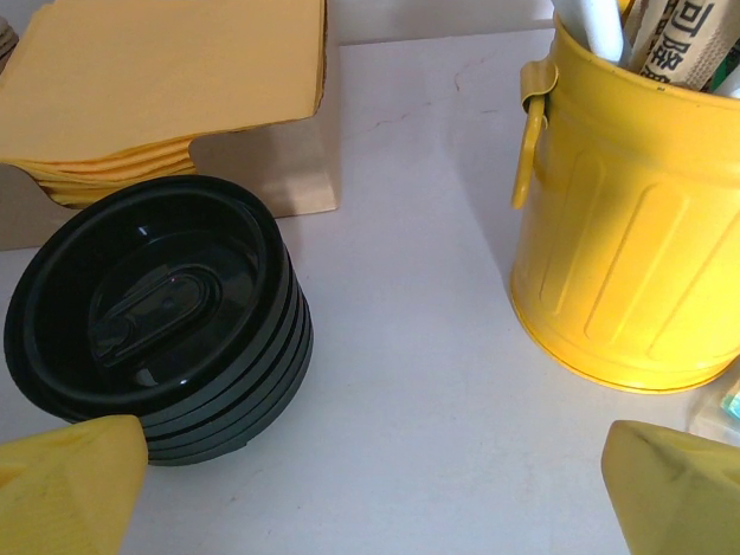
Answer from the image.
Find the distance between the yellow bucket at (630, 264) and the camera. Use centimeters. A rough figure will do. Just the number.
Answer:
13
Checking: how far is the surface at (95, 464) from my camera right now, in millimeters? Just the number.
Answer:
79
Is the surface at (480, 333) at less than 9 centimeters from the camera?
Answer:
no
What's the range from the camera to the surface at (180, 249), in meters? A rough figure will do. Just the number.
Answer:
0.17
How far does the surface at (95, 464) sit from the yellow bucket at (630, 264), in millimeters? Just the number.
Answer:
136
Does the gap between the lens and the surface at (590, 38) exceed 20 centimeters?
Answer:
no
